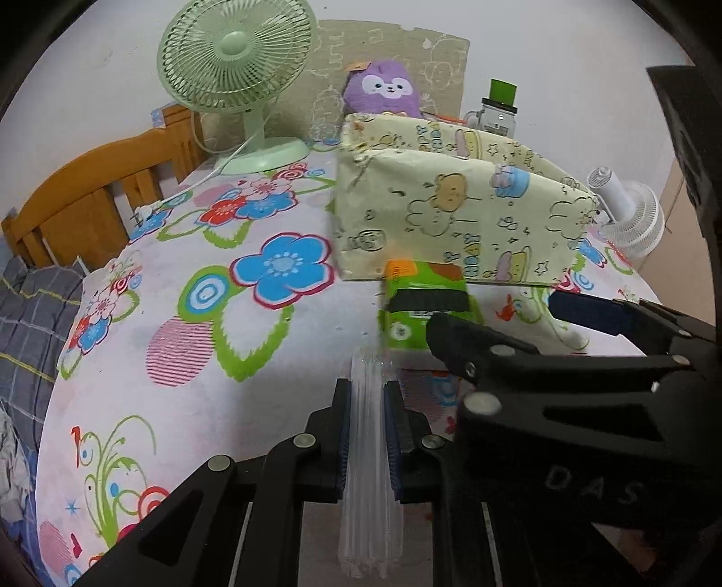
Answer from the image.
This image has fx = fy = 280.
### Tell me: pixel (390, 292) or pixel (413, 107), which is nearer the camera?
pixel (390, 292)

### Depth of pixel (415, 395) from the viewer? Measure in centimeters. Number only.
14.5

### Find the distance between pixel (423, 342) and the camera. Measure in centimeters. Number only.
14.8

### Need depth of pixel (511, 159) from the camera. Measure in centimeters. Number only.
24.4

